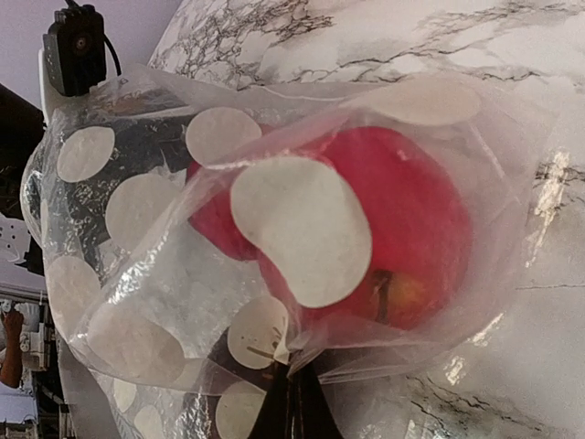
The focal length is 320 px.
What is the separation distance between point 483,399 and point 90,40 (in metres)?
0.271

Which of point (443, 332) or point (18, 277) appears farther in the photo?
point (18, 277)

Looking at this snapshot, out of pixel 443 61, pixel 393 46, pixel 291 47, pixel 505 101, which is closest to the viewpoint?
pixel 505 101

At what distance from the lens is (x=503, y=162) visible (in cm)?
11.1

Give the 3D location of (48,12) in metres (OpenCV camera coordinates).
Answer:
(-0.526, -0.455, 0.458)

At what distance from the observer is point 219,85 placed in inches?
11.91

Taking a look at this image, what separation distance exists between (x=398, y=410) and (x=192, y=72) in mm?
411

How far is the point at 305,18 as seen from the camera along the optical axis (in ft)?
0.755

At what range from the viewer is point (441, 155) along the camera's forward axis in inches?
4.93

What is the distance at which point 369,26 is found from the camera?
0.180 meters

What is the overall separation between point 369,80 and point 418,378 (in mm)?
161

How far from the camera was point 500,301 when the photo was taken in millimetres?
102

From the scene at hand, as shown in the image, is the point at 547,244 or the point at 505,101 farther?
the point at 505,101

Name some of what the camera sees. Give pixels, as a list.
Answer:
- red apple (402, 229)

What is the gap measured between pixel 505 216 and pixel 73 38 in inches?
9.28

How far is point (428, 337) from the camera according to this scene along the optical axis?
0.372ft

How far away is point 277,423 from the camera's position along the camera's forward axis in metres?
0.062

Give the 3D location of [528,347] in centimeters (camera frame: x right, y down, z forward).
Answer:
(9.4, 5.0, 8.9)
